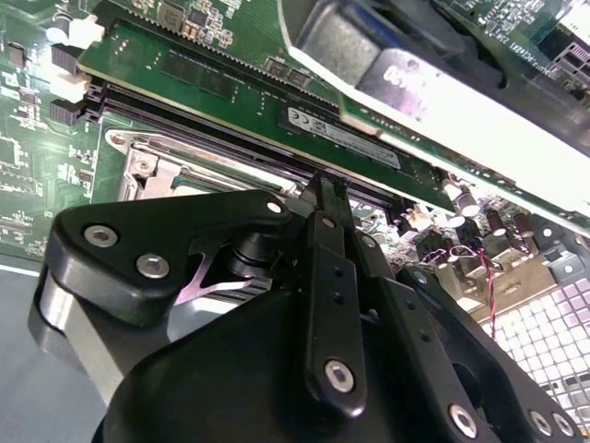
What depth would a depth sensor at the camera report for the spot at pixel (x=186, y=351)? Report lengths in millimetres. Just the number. 62
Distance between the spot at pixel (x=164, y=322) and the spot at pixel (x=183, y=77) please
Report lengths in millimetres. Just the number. 71
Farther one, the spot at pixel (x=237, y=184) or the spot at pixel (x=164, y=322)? spot at pixel (x=237, y=184)
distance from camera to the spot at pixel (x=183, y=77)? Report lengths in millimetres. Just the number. 108
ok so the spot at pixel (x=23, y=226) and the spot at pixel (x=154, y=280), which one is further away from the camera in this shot spot at pixel (x=23, y=226)
